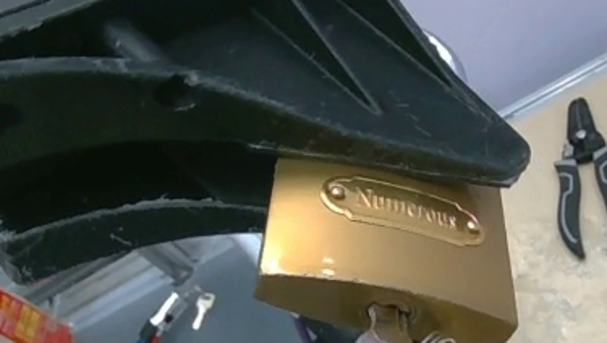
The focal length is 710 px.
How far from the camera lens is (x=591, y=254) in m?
0.54

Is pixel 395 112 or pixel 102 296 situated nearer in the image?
pixel 395 112

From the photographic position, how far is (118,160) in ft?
0.59

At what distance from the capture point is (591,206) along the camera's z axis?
1.848ft

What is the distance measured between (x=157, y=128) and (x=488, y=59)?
621 millimetres

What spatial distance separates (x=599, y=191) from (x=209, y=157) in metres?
0.47

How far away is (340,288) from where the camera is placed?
0.14m

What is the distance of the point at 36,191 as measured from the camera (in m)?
0.17

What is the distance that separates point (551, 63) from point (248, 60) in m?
0.63

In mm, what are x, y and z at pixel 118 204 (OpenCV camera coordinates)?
(-42, 8, 173)

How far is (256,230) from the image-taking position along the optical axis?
18.2cm

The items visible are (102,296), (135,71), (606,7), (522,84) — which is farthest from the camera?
(102,296)

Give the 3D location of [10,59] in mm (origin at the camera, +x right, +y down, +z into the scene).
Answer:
(-54, -20, 143)

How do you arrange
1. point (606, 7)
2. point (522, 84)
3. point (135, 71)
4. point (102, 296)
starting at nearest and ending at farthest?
point (135, 71) → point (606, 7) → point (522, 84) → point (102, 296)

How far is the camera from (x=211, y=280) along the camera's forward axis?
30.90 inches

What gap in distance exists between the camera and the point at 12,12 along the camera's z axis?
14.5cm

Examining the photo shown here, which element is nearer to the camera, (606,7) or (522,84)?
(606,7)

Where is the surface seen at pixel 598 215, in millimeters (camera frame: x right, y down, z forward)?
(243, 35, 553)

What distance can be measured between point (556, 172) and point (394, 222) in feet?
1.64

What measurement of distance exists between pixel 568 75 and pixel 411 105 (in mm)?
595

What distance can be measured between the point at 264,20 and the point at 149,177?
47 millimetres

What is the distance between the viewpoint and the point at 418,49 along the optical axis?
17.3 centimetres

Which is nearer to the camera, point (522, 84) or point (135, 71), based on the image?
point (135, 71)
